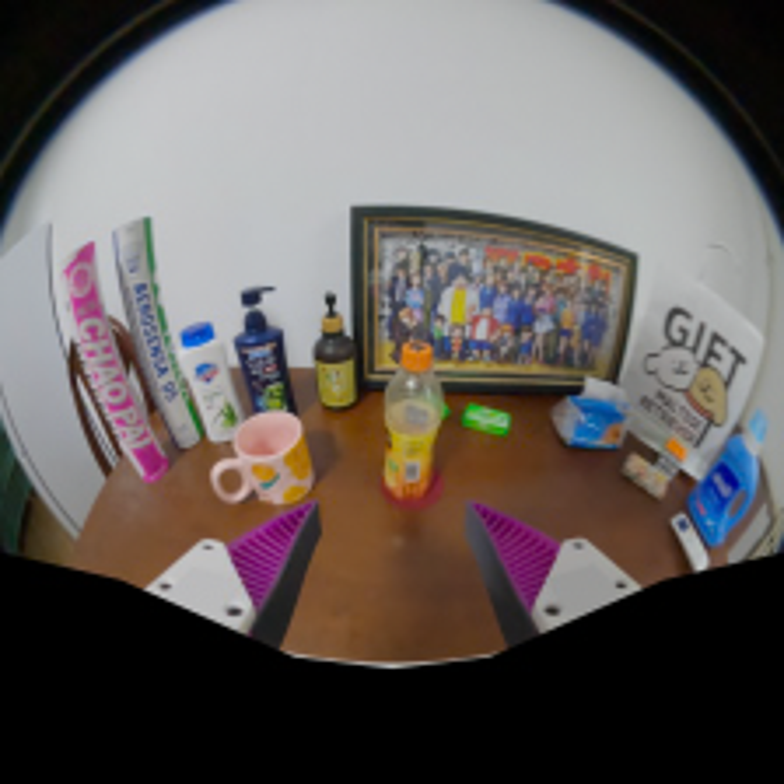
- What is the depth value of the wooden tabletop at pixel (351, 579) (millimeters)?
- The camera is 300 millimeters from the wooden tabletop at pixel (351, 579).
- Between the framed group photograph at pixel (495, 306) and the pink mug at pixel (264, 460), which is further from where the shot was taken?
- The framed group photograph is further.
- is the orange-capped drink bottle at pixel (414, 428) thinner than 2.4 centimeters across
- No
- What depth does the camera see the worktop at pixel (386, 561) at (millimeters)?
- 321 millimeters.
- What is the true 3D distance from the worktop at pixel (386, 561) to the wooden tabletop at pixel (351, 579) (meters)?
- Approximately 0.05 meters.
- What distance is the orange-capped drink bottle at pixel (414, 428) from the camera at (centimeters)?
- Looks like 32 centimeters.
